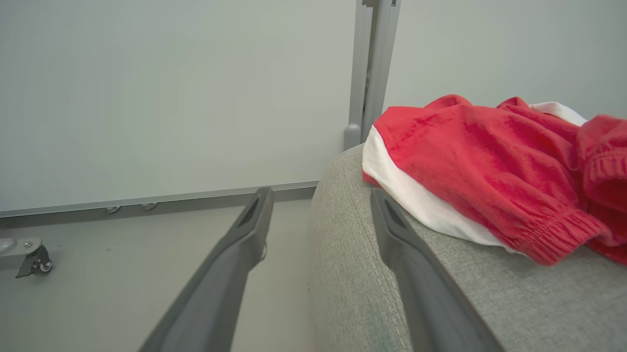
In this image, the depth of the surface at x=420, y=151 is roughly 20.7 centimetres.
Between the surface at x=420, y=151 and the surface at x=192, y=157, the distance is 53.3 centimetres.
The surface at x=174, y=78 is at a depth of 48.5 centimetres.
